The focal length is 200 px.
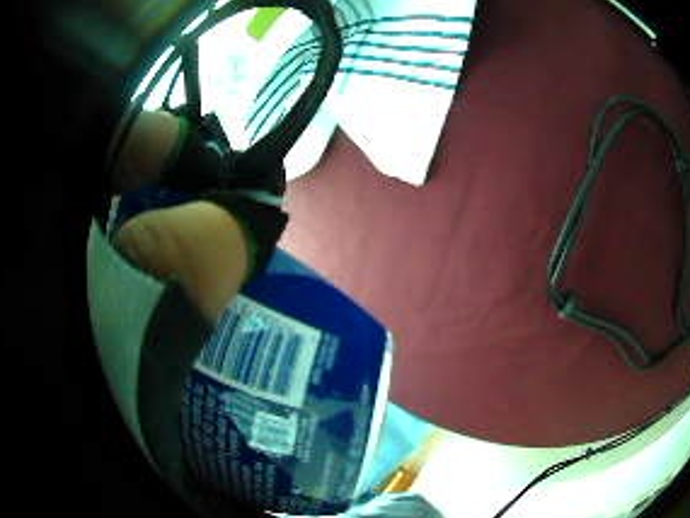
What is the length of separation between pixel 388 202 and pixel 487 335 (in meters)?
0.122

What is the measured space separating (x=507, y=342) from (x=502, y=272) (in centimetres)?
5.8

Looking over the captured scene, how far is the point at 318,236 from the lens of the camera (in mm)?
224

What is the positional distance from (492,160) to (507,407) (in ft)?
0.736

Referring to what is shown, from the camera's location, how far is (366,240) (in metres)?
0.167

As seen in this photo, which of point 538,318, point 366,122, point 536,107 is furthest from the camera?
point 366,122

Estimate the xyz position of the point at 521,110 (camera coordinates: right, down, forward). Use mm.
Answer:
(79, -75, 49)

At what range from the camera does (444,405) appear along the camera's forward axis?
0.597 feet

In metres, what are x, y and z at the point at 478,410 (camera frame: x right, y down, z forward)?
(0.131, 0.174, 0.141)

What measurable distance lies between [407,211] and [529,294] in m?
0.095

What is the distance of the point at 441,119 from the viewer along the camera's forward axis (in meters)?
0.084

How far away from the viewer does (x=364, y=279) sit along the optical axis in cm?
19.0

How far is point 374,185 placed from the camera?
0.459ft

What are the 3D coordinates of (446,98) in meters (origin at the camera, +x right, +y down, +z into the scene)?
(0.049, -0.091, 0.075)

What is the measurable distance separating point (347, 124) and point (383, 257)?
0.362ft

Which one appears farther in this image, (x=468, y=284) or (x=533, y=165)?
(x=468, y=284)

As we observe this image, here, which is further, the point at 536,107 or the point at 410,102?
the point at 410,102

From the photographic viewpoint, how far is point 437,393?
18.2cm

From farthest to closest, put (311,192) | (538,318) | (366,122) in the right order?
1. (311,192)
2. (366,122)
3. (538,318)

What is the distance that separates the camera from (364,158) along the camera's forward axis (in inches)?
5.43

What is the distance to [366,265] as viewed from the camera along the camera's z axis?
0.179 m

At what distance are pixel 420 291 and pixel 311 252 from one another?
0.494 feet

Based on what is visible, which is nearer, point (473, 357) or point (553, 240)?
point (553, 240)
